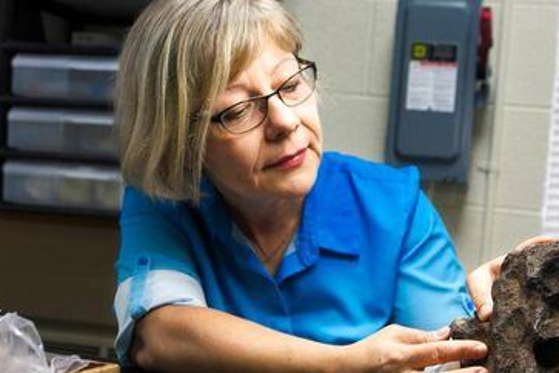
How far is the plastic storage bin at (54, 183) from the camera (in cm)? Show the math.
Endpoints: (2, 180), (122, 190)
Physical size: about 29.3 cm
Size in the image = sqrt((122 - 2)^2 + (190 - 180)^2) = 120 px
Focal length: about 770 px
Depth = focal length * physical size / size in the image = 770 * 29.3 / 120 = 188.0 cm
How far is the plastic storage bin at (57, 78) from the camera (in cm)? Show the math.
Endpoints: (11, 75), (115, 80)
Physical size: about 25.2 cm
Size in the image = sqrt((115 - 11)^2 + (80 - 75)^2) = 104 px
Depth = focal length * physical size / size in the image = 770 * 25.2 / 104 = 186.6 cm
